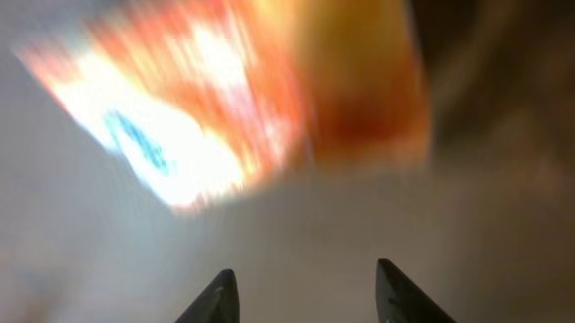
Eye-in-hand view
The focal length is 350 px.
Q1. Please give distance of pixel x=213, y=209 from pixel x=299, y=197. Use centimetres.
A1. about 3.5 centimetres

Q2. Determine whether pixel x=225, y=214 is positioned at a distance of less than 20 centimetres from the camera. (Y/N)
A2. Y

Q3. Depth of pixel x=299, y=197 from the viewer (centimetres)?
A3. about 12.8 centimetres

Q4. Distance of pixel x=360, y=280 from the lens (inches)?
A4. about 6.3 inches

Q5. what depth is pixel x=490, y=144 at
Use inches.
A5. about 4.2 inches

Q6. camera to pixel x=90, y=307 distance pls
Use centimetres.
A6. about 20.8 centimetres

